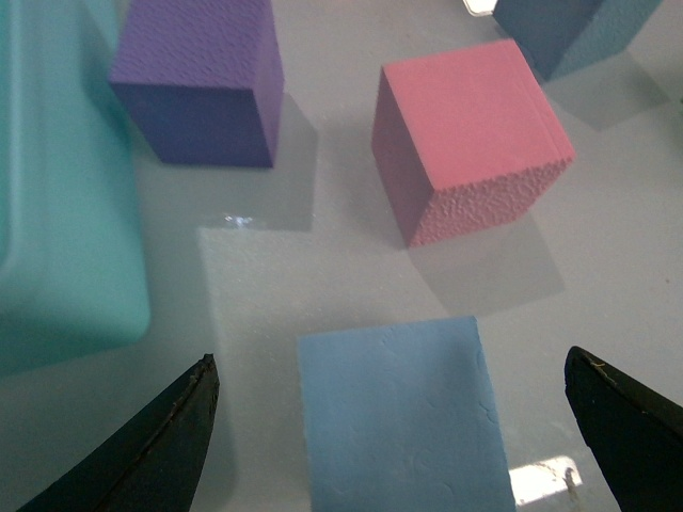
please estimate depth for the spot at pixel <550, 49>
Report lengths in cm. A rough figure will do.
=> 24 cm
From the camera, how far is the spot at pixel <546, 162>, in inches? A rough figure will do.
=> 6 in
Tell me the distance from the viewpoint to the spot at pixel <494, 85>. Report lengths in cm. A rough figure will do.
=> 17 cm
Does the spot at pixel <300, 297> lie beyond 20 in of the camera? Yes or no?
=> No
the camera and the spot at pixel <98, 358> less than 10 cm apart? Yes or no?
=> No
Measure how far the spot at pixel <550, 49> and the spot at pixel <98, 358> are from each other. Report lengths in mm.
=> 287 mm
